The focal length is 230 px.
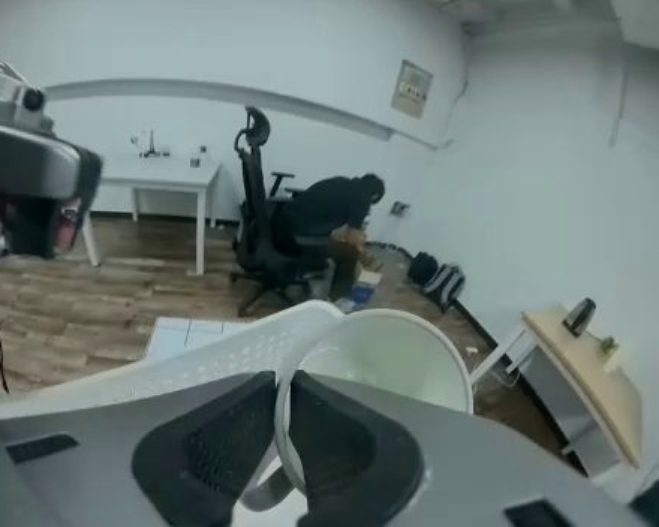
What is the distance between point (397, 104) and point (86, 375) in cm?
342.0

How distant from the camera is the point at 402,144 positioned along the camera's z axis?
2529 millimetres

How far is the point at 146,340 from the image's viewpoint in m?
0.994

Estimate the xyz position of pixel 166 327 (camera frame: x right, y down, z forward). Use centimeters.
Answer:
(-32.3, 13.2, 37.3)

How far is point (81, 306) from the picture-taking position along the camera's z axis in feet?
3.037

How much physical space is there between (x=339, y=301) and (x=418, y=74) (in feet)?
8.428

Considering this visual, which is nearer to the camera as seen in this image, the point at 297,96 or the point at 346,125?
the point at 297,96

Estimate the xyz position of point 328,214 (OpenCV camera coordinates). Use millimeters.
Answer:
(0, -305, 1414)

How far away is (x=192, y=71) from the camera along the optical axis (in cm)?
140.3

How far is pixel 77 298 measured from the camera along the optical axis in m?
0.946

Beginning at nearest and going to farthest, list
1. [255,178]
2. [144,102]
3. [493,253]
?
[255,178] < [144,102] < [493,253]

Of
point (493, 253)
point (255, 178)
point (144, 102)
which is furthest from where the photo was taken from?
point (493, 253)

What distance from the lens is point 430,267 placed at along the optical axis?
253.9 cm

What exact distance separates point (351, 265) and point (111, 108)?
8.749ft

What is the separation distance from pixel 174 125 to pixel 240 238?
153.1 cm

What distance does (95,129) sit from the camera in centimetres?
129.2

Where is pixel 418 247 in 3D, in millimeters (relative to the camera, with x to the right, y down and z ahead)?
(1171, -203, 2968)

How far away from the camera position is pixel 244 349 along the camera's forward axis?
20.3 centimetres

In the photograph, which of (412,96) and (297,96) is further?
(412,96)

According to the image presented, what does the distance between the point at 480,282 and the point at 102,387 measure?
2767mm

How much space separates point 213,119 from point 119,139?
1006 mm

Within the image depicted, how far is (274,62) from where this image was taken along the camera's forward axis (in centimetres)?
162.2

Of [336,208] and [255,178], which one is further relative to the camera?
[336,208]
